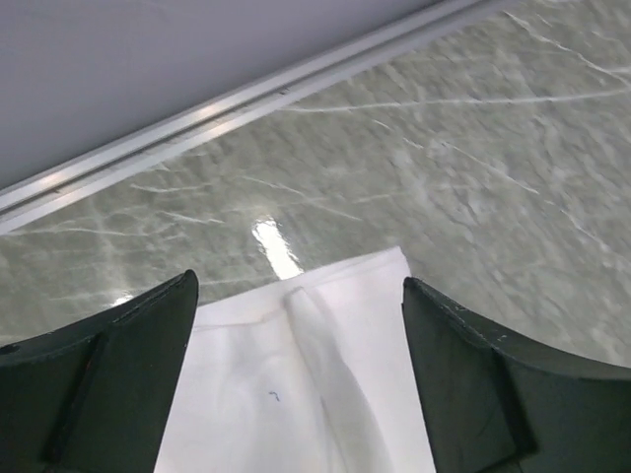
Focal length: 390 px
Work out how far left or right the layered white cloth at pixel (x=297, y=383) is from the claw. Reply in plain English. From here, 0.6 centimetres left.
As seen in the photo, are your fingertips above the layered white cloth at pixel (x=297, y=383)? Yes.
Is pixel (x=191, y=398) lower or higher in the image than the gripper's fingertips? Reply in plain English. Pixel (x=191, y=398) is lower in the image.
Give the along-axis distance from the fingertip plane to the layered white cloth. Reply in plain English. Estimated 1.0 centimetres.
